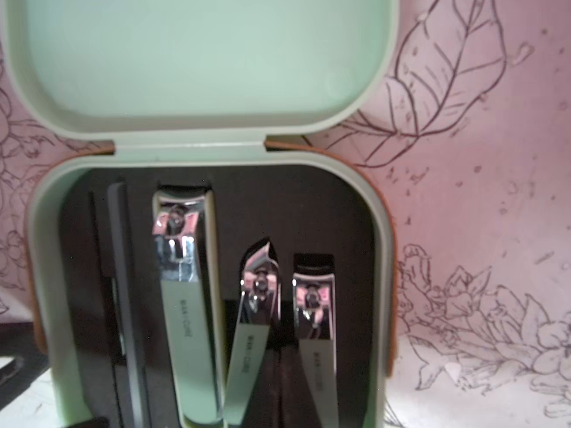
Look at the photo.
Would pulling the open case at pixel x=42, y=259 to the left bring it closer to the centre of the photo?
no

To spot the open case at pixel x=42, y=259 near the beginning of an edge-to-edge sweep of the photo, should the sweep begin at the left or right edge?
left

